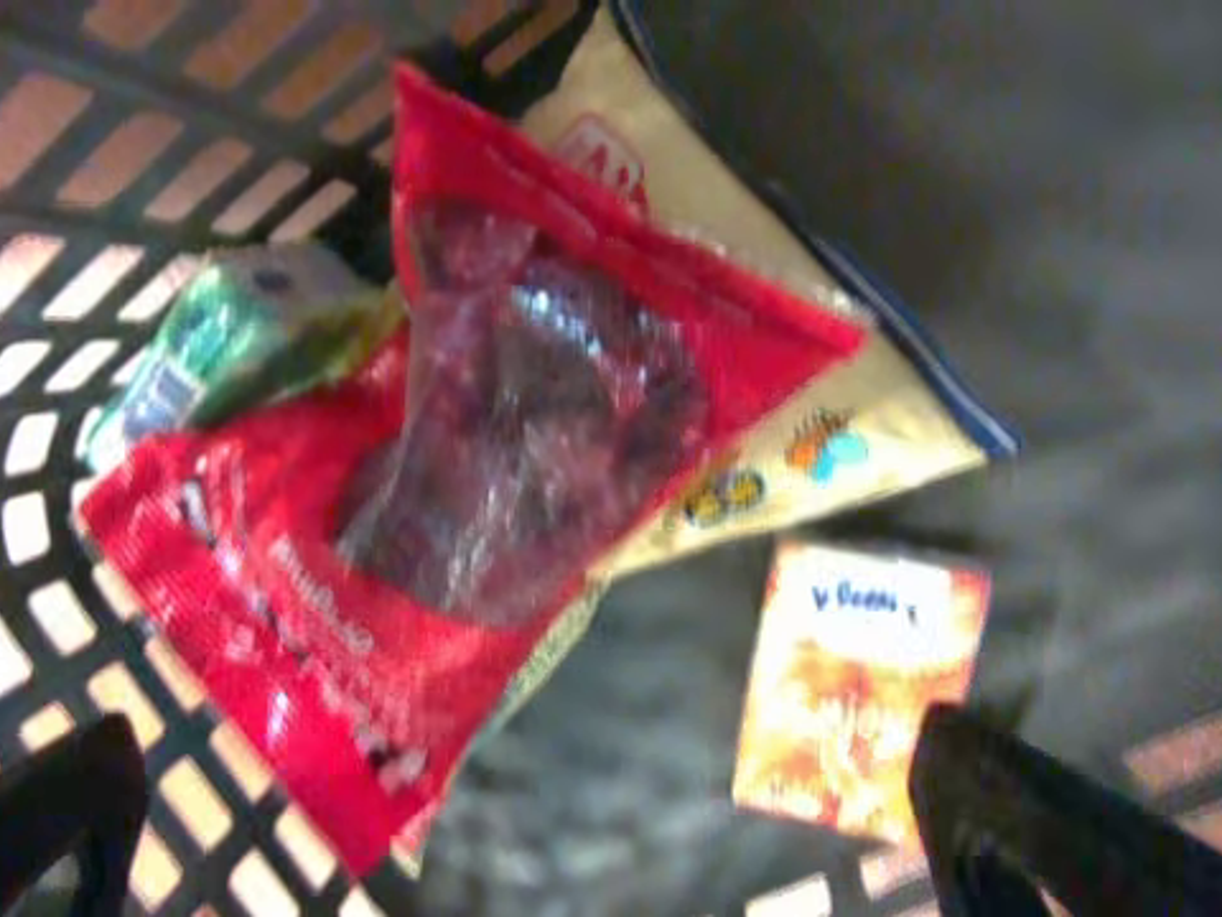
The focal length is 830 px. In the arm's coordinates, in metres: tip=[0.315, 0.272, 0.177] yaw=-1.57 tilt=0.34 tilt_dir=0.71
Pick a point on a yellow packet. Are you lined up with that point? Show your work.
Yellow packet: pixel (838, 411)
Where the gripper would land: (614, 552)
Gap right in the picture ~ 0.044 m
Gap up in the picture ~ 0.028 m
Picture right, in the arm's axes = (cos(yaw), sin(yaw)) = (cos(-1.57), sin(-1.57)) = (0.001, -1.000)
Picture up, in the arm's axes = (-sin(yaw), cos(yaw)) = (1.000, 0.001)
Move = gap right * picture right + gap up * picture up = 0.044 * (0.001, -1.000) + 0.028 * (1.000, 0.001) = (0.028, -0.044) m
Target = tip + move = (0.315, 0.272) + (0.028, -0.044) = (0.343, 0.228) m
Distance to move = sqrt(0.028**2 + (-0.044)**2) = 0.052 m
Lined up (within 0.02 m)? 0.052 >= 0.02, so no
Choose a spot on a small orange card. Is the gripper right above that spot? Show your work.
Small orange card: pixel (861, 689)
Where the gripper would land: (614, 552)
Gap right in the picture ~ 0.058 m
Gap up in the picture ~ -0.044 m
Picture right, in the arm's axes = (cos(yaw), sin(yaw)) = (cos(-1.57), sin(-1.57)) = (0.001, -1.000)
Picture up, in the arm's axes = (-sin(yaw), cos(yaw)) = (1.000, 0.001)
Move = gap right * picture right + gap up * picture up = 0.058 * (0.001, -1.000) + (-0.044) * (1.000, 0.001) = (-0.044, -0.058) m
Target = tip + move = (0.315, 0.272) + (-0.044, -0.058) = (0.271, 0.214) m
Distance to move = sqrt((-0.044)**2 + (-0.058)**2) = 0.073 m
Lined up (within 0.02 m)? 0.073 >= 0.02, so no
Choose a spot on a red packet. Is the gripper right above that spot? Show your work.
Red packet: pixel (484, 485)
Where the gripper would land: (614, 552)
Gap right in the picture ~ -0.024 m
Gap up in the picture ~ 0.015 m
Picture right, in the arm's axes = (cos(yaw), sin(yaw)) = (cos(-1.57), sin(-1.57)) = (0.001, -1.000)
Picture up, in the arm's axes = (-sin(yaw), cos(yaw)) = (1.000, 0.001)
Move = gap right * picture right + gap up * picture up = -0.024 * (0.001, -1.000) + 0.015 * (1.000, 0.001) = (0.015, 0.024) m
Target = tip + move = (0.315, 0.272) + (0.015, 0.024) = (0.330, 0.296) m
Distance to move = sqrt(0.015**2 + 0.024**2) = 0.028 m
Lined up (within 0.02 m)? 0.028 >= 0.02, so no
